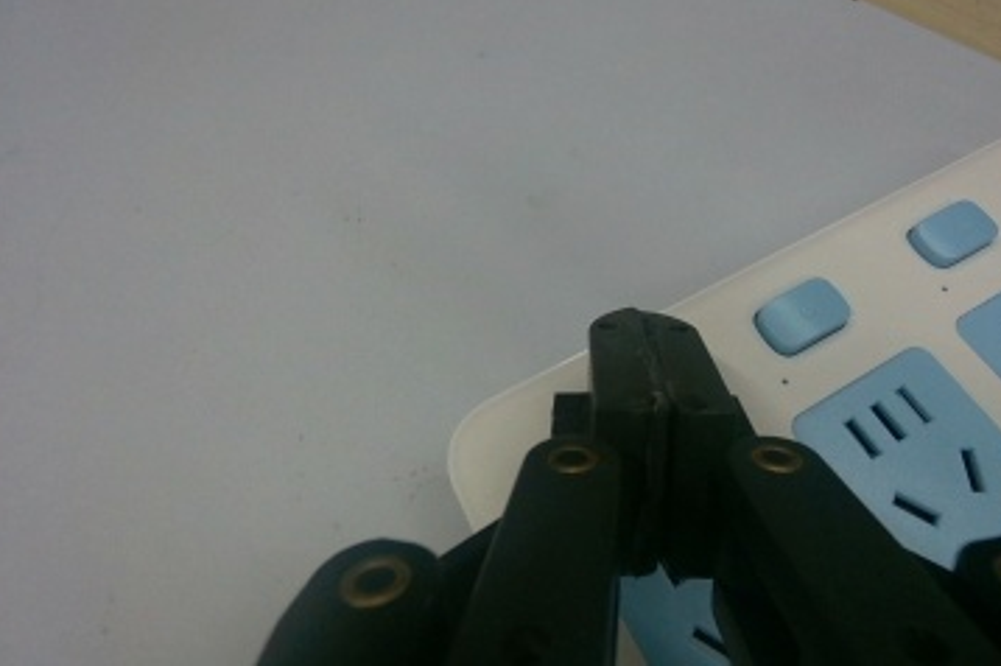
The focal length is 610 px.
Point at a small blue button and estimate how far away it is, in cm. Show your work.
Position in the image: (803, 314)
Endpoints: (787, 291), (815, 339)
Span in the image = √((815 - 787)² + (339 - 291)²) = 56 px
Real span ≈ 1.1 cm
Distance from the camera = focal length × real span / span in the image = 610 × 1.1 / 56 = 12.0 cm
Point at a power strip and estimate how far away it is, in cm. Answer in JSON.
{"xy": [940, 342], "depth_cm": 11.7}
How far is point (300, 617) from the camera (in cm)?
5.3
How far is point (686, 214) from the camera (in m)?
0.169
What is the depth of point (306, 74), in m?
0.193
